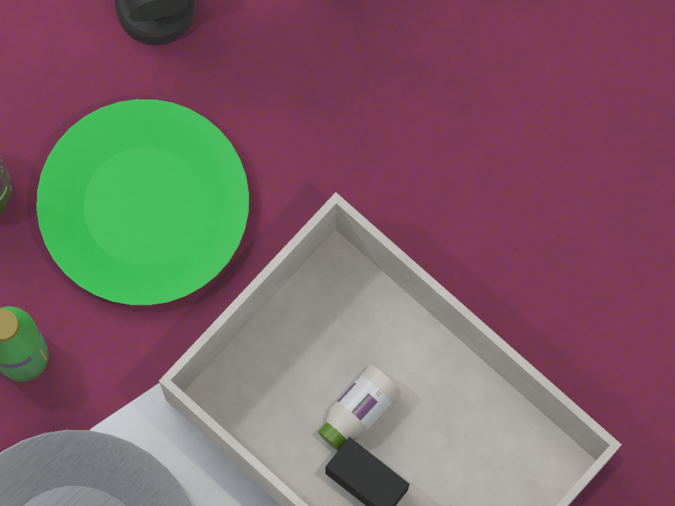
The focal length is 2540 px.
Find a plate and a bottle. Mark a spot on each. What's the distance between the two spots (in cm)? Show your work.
Plate: pixel (143, 201), depth ≈ 267.2 cm
Bottle: pixel (359, 407), depth ≈ 258.3 cm
Offset across the image ≈ 30.9 cm
Depth offset = 267.2 − 258.3 = 8.9 cm
Distance = √(offset across the image² + depth offset²) = √(30.9² + 8.9²) = 32.2 cm
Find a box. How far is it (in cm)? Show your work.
Location: (365, 476)
Edge pixels: (353, 495), (380, 461)
Apparent size = √((380 − 353)² + (495 − 461)²) = 43 px
Physical size ≈ 4.5 cm
Distance from the camera = focal length × physical size / apparent size = 2540 × 4.5 / 43 = 265.8 cm
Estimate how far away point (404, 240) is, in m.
2.670
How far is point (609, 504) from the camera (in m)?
2.611
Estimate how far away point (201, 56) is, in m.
2.712
